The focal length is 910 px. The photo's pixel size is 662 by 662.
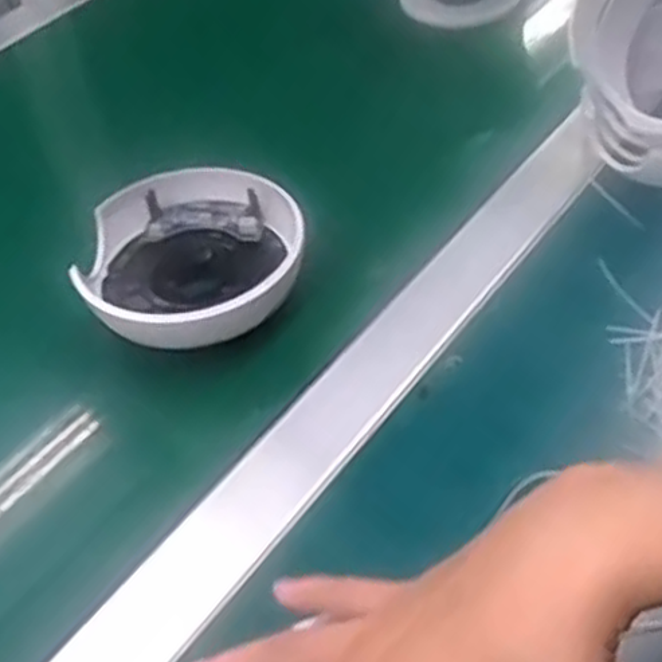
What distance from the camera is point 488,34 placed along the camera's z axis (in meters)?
0.70

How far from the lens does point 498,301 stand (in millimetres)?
462

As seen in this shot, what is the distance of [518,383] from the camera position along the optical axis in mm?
435

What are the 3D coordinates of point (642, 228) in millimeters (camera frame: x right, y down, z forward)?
(173, -57, 503)

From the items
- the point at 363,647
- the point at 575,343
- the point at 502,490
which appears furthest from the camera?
the point at 575,343

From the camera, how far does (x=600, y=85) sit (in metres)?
0.53

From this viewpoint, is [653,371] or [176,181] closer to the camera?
[653,371]

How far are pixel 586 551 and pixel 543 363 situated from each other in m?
0.20

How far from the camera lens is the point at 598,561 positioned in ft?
0.81

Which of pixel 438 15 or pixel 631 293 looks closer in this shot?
pixel 631 293

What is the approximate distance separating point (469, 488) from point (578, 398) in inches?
2.82

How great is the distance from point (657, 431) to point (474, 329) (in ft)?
0.33

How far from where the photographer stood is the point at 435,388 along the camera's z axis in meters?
0.43

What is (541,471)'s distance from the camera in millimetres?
403

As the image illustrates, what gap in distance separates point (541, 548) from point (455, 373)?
0.19 metres

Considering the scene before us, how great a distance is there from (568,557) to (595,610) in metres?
0.01

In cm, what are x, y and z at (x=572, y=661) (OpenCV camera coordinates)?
(6.6, 9.0, 24.6)

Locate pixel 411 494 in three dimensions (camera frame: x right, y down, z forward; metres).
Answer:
(0.035, 0.072, 0.401)

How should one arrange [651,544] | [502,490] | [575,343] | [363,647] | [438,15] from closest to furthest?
1. [651,544]
2. [363,647]
3. [502,490]
4. [575,343]
5. [438,15]

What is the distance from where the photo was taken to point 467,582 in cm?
26.0

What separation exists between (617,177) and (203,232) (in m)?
0.24

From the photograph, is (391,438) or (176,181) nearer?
(391,438)

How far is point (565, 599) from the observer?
24.6 cm
